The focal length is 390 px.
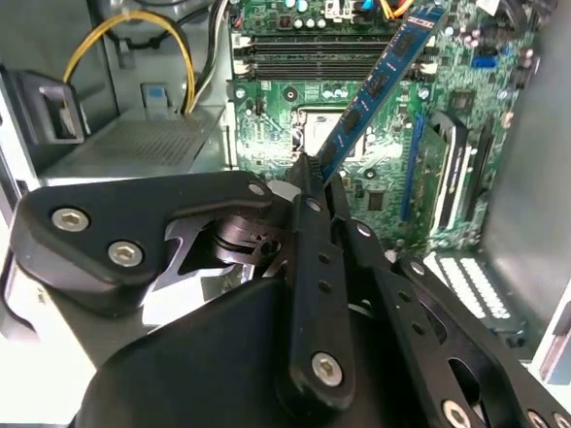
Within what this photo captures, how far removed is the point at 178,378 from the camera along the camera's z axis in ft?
0.200

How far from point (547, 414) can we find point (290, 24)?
288mm

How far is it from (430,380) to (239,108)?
29.9 cm

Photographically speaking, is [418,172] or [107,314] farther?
[418,172]

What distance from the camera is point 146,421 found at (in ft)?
0.175

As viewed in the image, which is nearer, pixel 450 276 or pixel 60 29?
pixel 60 29

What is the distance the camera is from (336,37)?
298 millimetres

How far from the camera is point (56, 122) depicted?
202mm

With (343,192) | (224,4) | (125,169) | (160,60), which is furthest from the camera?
(160,60)

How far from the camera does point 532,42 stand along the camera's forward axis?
11.76 inches

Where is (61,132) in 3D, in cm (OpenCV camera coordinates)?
(-12.1, -4.4, 20.5)

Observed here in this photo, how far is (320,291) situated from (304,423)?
28 mm

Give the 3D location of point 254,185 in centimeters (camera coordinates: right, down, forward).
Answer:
(-0.9, -0.9, 11.9)

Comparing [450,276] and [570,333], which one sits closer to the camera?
[570,333]

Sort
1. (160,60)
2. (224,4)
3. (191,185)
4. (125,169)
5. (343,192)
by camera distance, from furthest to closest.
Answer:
(160,60) → (224,4) → (125,169) → (343,192) → (191,185)

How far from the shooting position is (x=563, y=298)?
244 mm

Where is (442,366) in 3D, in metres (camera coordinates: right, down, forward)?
(0.032, 0.031, 0.079)

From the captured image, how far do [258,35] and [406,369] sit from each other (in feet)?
0.925

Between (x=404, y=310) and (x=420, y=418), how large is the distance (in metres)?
0.028

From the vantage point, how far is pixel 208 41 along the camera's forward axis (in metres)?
0.308

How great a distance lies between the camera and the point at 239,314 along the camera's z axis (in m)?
0.078

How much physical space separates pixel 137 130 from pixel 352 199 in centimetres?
20.5

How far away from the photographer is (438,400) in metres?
0.069
